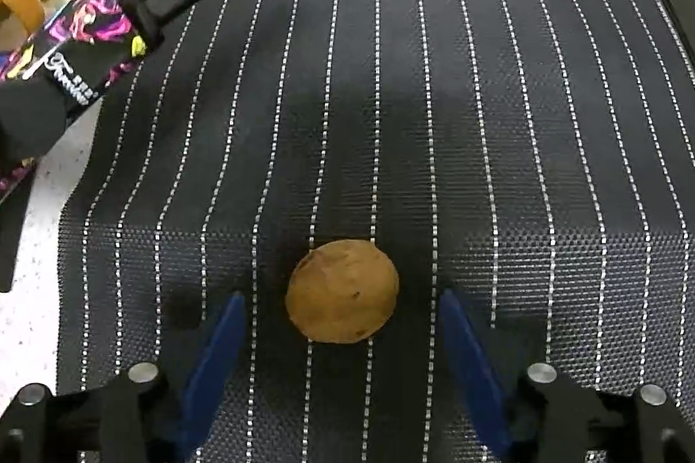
How wide is the round brown fruit near (340,295) from the gripper's point of view (meters)?
Roughly 0.033 metres.
what is distance of the round brown fruit near (340,295) to the camera
Measure in meters.
Roughly 0.114 metres.
